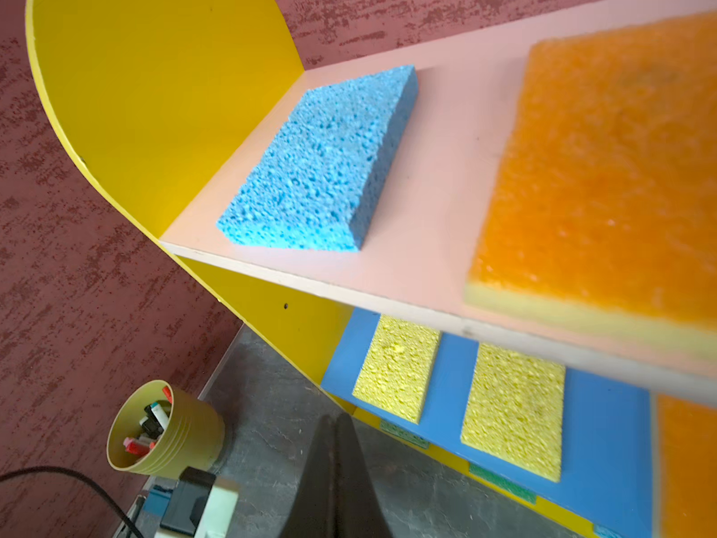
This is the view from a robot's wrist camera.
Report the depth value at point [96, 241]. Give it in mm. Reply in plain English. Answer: I'd say 450 millimeters.
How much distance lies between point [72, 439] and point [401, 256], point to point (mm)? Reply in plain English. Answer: Straight line: 652 millimeters.
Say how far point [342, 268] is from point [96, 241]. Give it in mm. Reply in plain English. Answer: About 532 millimeters.
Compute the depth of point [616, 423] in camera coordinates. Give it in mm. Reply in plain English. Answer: Maybe 287 millimeters.
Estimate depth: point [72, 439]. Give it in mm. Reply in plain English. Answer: Estimated at 460 millimeters.
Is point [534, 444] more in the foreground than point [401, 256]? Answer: no
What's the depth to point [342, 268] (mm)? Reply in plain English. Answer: Point [342, 268] sits about 125 millimeters away.
